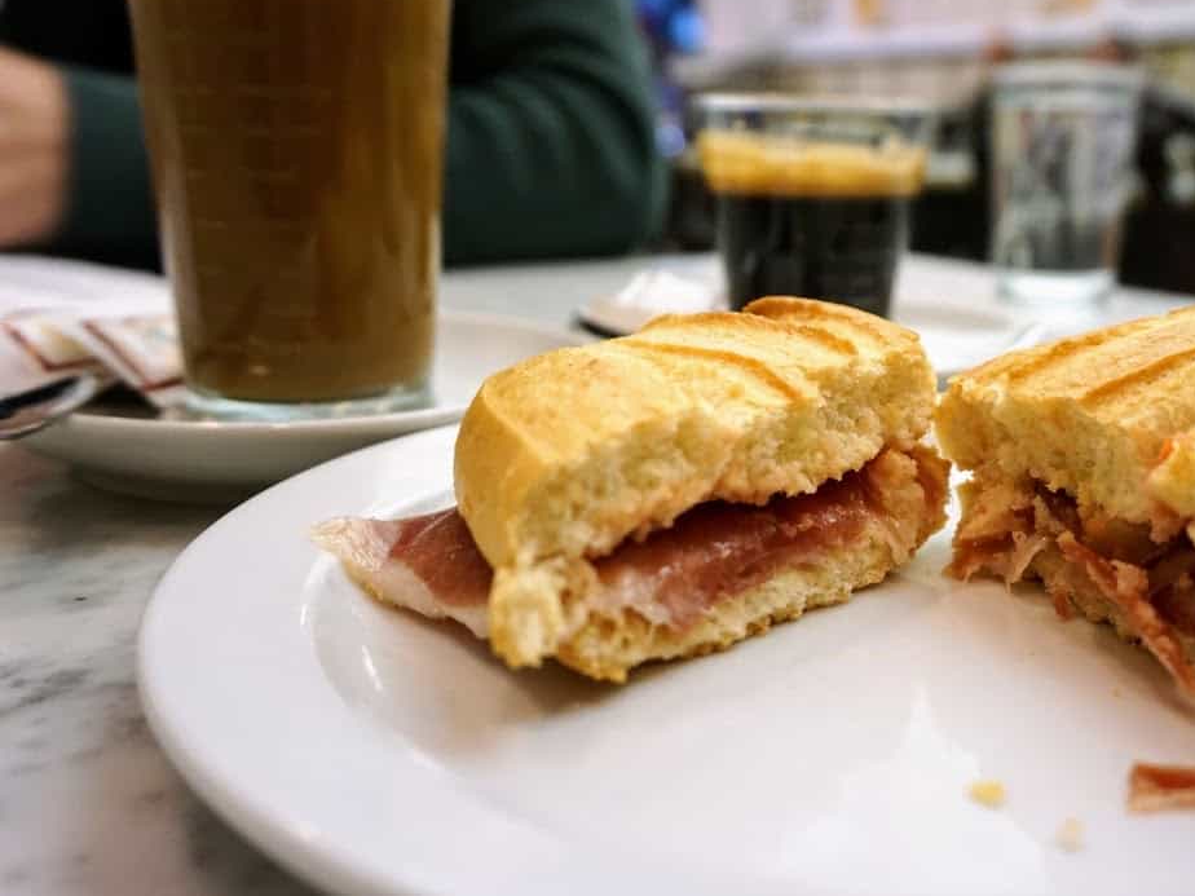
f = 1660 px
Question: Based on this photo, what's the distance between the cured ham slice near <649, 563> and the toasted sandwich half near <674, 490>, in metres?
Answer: Close to 0.014 metres.

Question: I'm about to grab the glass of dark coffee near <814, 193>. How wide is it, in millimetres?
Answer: Maybe 70 millimetres.

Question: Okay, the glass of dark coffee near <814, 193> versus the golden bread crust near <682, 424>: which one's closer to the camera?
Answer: The golden bread crust is the nearer one.

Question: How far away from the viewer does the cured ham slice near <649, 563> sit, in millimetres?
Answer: Looks like 289 millimetres.

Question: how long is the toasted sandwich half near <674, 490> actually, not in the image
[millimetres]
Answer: Somewhere around 104 millimetres.

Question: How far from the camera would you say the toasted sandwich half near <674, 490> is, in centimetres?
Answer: It's roughly 28.6 centimetres from the lens.

